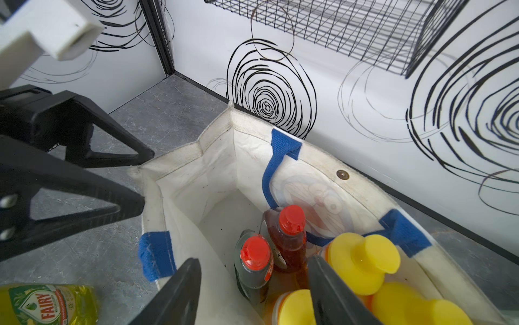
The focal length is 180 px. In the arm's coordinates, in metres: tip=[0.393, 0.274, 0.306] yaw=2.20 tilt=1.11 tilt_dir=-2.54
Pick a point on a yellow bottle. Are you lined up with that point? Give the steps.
Yellow bottle: at (399, 305)
Where the gripper would land if it went straight down: (249, 288)
Gap right in the image: about 0.128 m
Gap up in the image: about -0.015 m
Image right, in the arm's axes = (cos(yaw), sin(yaw)) = (cos(2.20), sin(2.20)) = (-0.589, 0.808)
Image up, in the arm's axes = (-sin(yaw), cos(yaw)) = (-0.808, -0.589)
Move = gap right * image right + gap up * image up = 0.128 * (-0.589, 0.808) + (-0.015) * (-0.808, -0.589) = (-0.063, 0.112) m
Target = tip + move = (0.393, 0.274) + (-0.063, 0.112) = (0.330, 0.386) m
Distance to move = sqrt((-0.063)^2 + 0.112^2) = 0.129 m
Lined up (within 0.02 m)? 0.129 >= 0.02, so no
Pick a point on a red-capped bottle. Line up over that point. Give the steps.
Red-capped bottle: at (283, 222)
Where the gripper would land if it went straight down: (249, 288)
Gap right in the image: about 0.038 m
Gap up in the image: about 0.057 m
Image right, in the arm's axes = (cos(yaw), sin(yaw)) = (cos(2.20), sin(2.20)) = (-0.589, 0.808)
Image up, in the arm's axes = (-sin(yaw), cos(yaw)) = (-0.808, -0.589)
Move = gap right * image right + gap up * image up = 0.038 * (-0.589, 0.808) + 0.057 * (-0.808, -0.589) = (-0.068, -0.003) m
Target = tip + move = (0.393, 0.274) + (-0.068, -0.003) = (0.325, 0.271) m
Distance to move = sqrt((-0.068)^2 + (-0.003)^2) = 0.068 m
Lined up before moving (within 0.02 m)? 0.068 >= 0.02, so no
